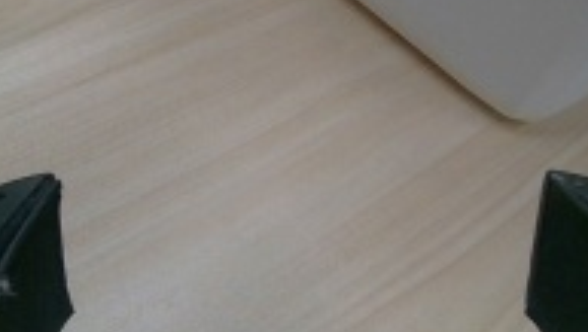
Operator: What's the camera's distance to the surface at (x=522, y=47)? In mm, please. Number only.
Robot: 211
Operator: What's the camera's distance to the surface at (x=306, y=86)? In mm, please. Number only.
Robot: 222
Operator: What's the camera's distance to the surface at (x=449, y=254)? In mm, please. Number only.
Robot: 194
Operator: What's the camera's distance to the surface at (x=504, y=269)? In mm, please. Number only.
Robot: 195
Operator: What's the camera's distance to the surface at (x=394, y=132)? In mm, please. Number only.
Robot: 219
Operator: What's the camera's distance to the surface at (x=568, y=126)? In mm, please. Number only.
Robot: 242
